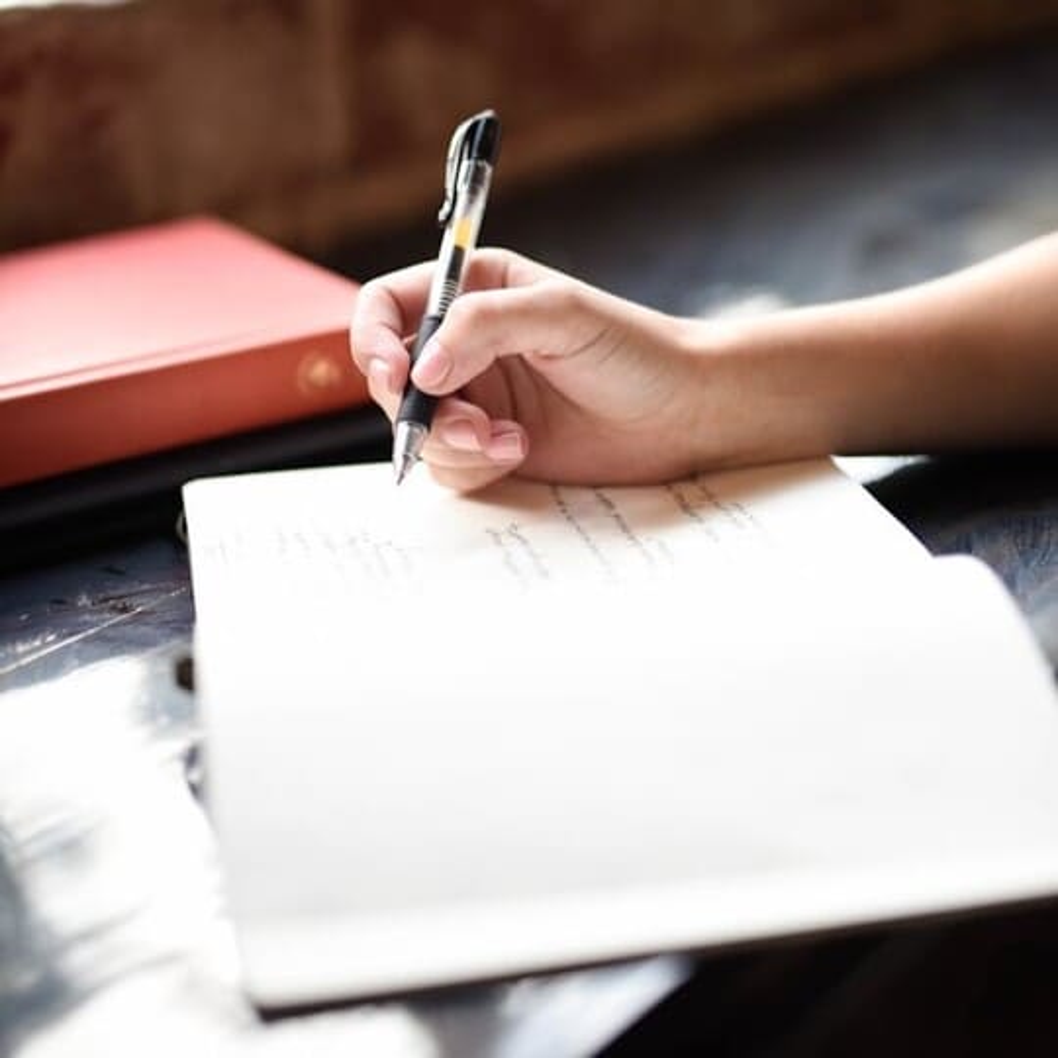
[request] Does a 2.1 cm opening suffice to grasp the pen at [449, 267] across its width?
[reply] yes
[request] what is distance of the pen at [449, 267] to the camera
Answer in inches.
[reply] approx. 34.5 in
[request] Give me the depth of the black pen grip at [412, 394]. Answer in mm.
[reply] approx. 852 mm
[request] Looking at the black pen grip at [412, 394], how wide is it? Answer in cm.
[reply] approx. 1.1 cm
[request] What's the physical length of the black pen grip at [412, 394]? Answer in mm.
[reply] approx. 37 mm
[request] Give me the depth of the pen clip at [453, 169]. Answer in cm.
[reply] approx. 89.7 cm
